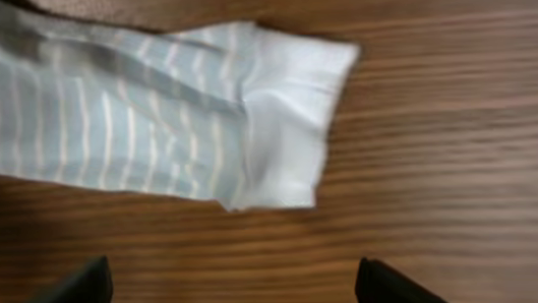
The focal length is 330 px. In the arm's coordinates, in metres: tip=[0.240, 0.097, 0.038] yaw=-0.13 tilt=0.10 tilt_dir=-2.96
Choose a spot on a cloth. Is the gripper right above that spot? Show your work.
Cloth: at (185, 115)
Spot straight below the gripper: (253, 180)
Gap right in the picture ≈ -0.028 m
Gap up in the picture ≈ 0.029 m
Picture right, in the arm's axes = (cos(yaw), sin(yaw)) = (cos(-0.13), sin(-0.13)) = (0.992, -0.130)
Picture up, in the arm's axes = (-sin(yaw), cos(yaw)) = (0.130, 0.992)
Move = gap right × picture right + gap up × picture up = -0.028 × (0.992, -0.130) + 0.029 × (0.130, 0.992) = (-0.024, 0.032) m
Goal = tip + move = (0.240, 0.097) + (-0.024, 0.032) = (0.216, 0.129) m
Distance to move = √((-0.024)² + 0.032²) = 0.040 m
Lined up (within 0.02 m)? 0.040 ≥ 0.02, so no
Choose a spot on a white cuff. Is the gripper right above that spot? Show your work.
White cuff: at (293, 84)
Spot straight below the gripper: (253, 180)
Gap right in the picture ≈ 0.014 m
Gap up in the picture ≈ 0.043 m
Picture right, in the arm's axes = (cos(yaw), sin(yaw)) = (cos(-0.13), sin(-0.13)) = (0.992, -0.130)
Picture up, in the arm's axes = (-sin(yaw), cos(yaw)) = (0.130, 0.992)
Move = gap right × picture right + gap up × picture up = 0.014 × (0.992, -0.130) + 0.043 × (0.130, 0.992) = (0.019, 0.041) m
Goal = tip + move = (0.240, 0.097) + (0.019, 0.041) = (0.259, 0.138) m
Distance to move = √(0.019² + 0.041²) = 0.045 m
Lined up (within 0.02 m)? 0.045 ≥ 0.02, so no
